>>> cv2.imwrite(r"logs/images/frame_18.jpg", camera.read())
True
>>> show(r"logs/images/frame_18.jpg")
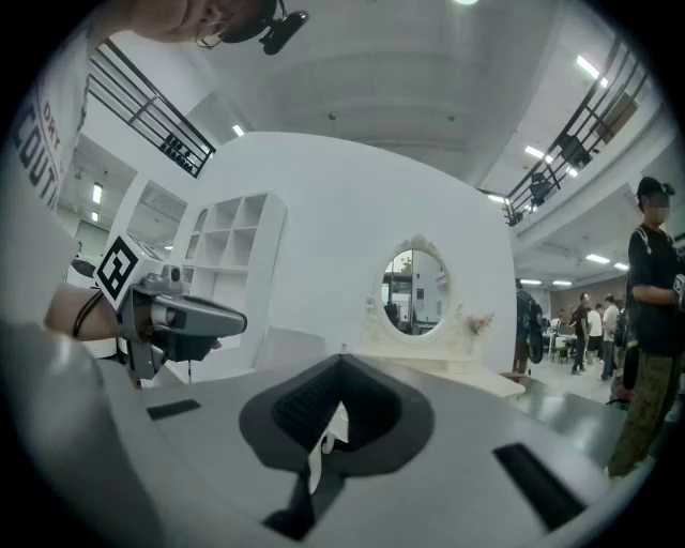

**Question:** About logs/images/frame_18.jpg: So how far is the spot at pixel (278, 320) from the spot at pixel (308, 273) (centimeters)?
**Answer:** About 42.4 centimetres

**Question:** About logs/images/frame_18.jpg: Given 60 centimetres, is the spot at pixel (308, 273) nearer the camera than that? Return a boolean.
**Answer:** False

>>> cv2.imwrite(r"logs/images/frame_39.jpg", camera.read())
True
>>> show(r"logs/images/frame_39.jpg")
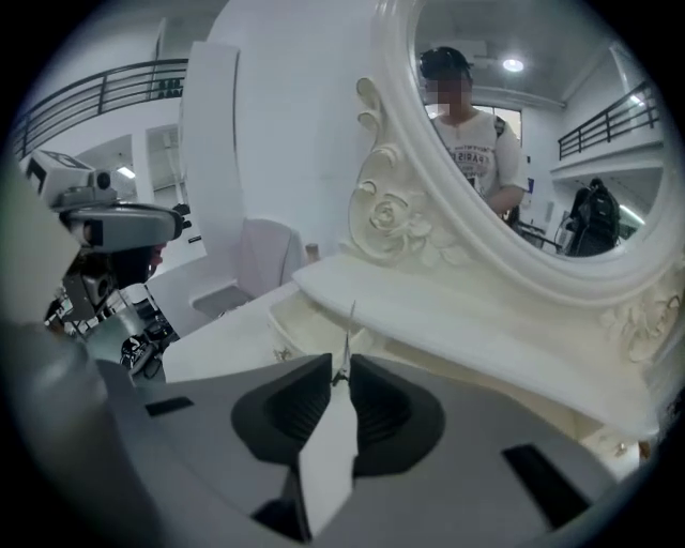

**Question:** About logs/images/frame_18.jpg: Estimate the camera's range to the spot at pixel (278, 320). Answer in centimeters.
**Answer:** About 113.1 centimetres

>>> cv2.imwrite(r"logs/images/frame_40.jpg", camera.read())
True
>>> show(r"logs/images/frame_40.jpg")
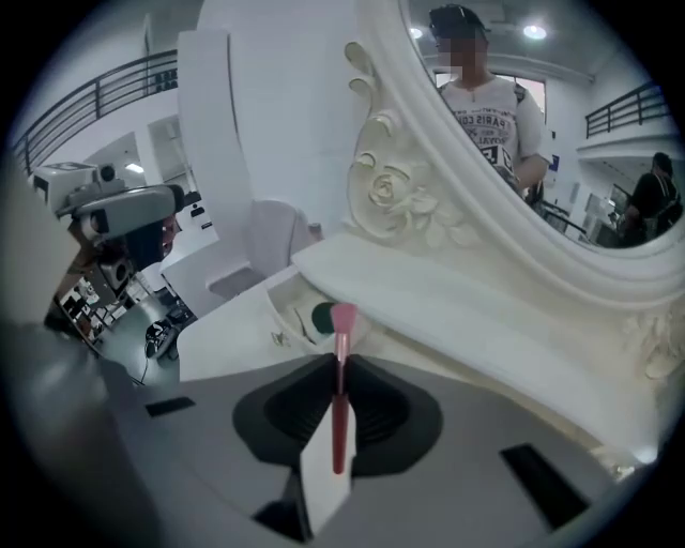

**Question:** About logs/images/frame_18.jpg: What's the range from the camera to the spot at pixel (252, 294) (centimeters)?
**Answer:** About 102.3 centimetres

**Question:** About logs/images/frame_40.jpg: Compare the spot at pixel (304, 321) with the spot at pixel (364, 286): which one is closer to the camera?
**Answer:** The spot at pixel (364, 286)

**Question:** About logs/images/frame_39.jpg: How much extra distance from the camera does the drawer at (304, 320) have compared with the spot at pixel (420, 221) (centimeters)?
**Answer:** About 6.1 centimetres

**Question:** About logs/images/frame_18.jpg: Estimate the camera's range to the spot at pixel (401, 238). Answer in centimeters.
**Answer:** About 107.1 centimetres

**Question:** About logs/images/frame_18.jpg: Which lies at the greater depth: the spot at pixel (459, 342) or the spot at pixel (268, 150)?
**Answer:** The spot at pixel (268, 150)

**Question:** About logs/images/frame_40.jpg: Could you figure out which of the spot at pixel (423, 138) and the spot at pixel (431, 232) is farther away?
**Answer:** The spot at pixel (431, 232)

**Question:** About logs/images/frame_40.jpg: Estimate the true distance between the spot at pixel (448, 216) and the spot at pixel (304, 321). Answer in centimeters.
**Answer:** About 26.5 centimetres

